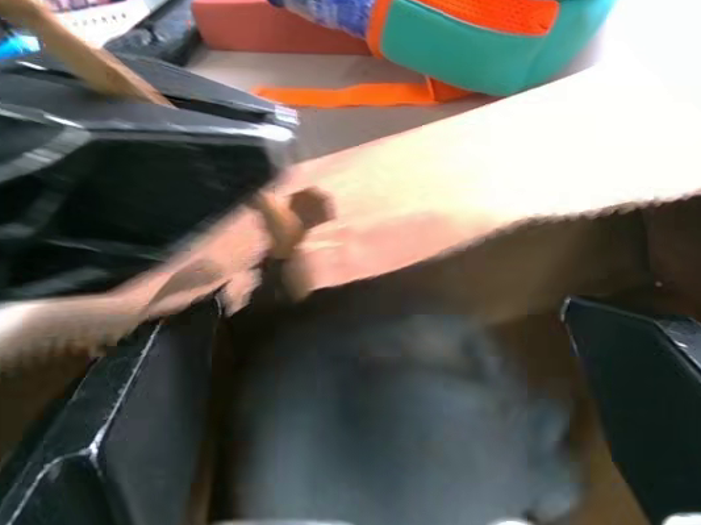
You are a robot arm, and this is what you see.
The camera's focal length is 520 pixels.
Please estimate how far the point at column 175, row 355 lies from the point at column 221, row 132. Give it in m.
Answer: 0.032m
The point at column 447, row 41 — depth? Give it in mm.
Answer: 305mm
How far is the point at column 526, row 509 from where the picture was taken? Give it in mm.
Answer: 138mm
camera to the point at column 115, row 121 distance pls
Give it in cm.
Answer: 6.2cm
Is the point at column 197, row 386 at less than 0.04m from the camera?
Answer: nope
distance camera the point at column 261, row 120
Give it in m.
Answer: 0.073m
